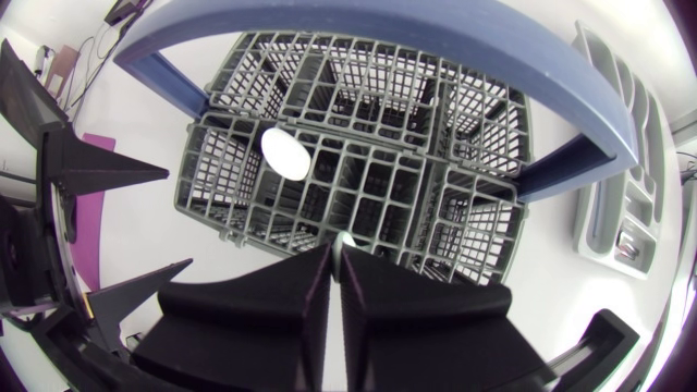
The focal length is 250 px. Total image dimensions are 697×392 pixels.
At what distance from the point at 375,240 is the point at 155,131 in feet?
1.254

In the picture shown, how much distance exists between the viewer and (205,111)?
0.493 feet

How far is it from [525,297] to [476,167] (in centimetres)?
21.2

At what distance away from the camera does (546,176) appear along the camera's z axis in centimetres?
8.5

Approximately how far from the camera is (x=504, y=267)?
0.110 m

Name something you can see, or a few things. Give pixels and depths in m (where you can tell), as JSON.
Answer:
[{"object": "slim silver cutlery handle", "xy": [343, 239]}, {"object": "pale spoon", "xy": [285, 155], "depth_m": 0.114}]

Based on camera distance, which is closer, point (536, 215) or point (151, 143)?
point (536, 215)

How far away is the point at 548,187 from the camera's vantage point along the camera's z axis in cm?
8.3

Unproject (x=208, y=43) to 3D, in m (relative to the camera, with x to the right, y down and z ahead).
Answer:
(-0.217, -0.235, 0.324)

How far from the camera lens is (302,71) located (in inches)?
5.75

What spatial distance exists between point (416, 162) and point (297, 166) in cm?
6.2

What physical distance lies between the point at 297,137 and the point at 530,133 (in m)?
0.144

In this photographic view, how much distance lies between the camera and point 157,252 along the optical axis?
0.279 metres

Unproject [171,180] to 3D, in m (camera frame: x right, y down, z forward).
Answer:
(-0.233, -0.005, 0.290)

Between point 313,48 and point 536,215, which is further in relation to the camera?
point 536,215

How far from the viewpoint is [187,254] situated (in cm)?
27.0

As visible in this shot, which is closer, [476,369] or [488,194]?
[476,369]

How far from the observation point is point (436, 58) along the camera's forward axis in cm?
13.6
